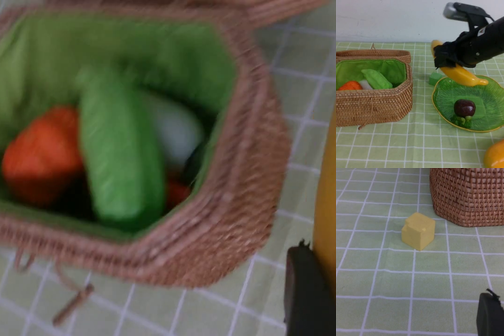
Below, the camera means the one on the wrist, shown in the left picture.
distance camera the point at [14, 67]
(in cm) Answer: I'd say 39.0 centimetres.
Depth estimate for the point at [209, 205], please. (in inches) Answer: Approximately 9.8 inches.
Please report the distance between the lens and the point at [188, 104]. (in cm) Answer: 39.8 centimetres.
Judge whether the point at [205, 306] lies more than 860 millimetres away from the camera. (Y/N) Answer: N
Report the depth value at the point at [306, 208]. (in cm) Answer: Maybe 34.3 centimetres.
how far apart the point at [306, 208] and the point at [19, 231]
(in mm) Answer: Approximately 220 millimetres.
